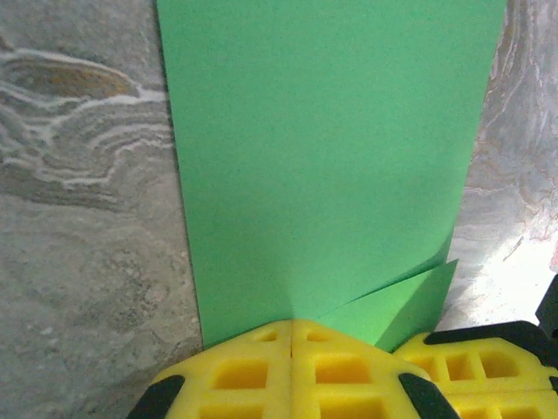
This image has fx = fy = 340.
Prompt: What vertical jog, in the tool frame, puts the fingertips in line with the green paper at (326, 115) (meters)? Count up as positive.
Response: +0.057

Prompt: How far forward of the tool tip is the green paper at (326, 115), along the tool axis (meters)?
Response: 0.012

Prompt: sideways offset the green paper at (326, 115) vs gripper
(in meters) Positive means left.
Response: -0.008

